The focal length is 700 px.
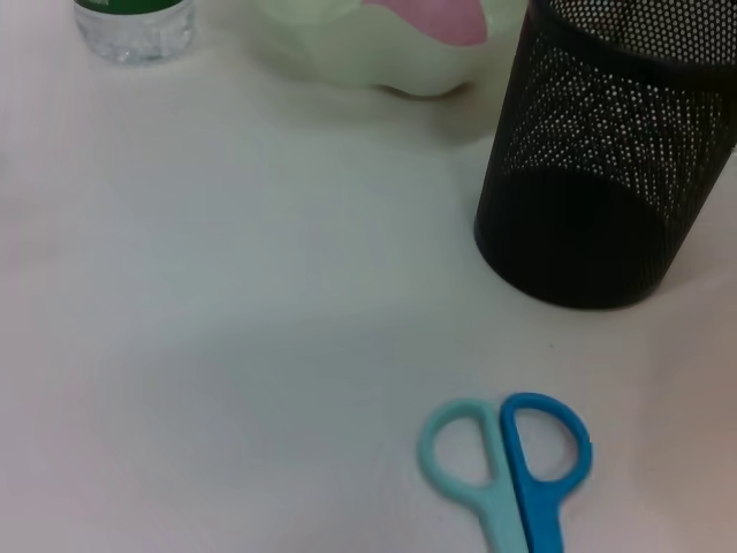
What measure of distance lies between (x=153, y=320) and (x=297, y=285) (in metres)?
0.053

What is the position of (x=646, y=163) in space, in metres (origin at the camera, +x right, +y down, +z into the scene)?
(0.084, -0.036, 0.219)

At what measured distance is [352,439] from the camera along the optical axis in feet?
0.728

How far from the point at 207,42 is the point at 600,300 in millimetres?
252

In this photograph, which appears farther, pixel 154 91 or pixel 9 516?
pixel 154 91

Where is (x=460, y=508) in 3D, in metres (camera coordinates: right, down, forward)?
(0.025, 0.069, 0.209)

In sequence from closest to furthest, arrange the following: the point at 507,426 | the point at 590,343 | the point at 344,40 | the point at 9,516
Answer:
1. the point at 9,516
2. the point at 507,426
3. the point at 590,343
4. the point at 344,40

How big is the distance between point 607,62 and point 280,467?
5.99 inches

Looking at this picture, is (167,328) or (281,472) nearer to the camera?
(281,472)

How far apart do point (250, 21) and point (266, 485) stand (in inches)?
11.25

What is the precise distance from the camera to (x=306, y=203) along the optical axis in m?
0.298

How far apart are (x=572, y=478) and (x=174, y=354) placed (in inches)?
5.37

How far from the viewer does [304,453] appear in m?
0.217

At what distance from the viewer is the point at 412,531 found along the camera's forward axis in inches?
8.00

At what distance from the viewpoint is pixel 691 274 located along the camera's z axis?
0.936ft

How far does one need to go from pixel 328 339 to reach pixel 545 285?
0.084 metres

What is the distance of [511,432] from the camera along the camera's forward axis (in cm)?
22.4

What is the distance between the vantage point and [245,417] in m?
0.225

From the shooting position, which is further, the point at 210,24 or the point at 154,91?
the point at 210,24

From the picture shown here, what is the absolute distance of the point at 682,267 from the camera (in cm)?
28.8

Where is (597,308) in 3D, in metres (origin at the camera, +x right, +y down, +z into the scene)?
(0.084, 0.011, 0.266)

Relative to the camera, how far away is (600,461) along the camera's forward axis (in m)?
0.224

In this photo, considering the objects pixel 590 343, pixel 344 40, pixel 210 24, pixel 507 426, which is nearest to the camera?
pixel 507 426
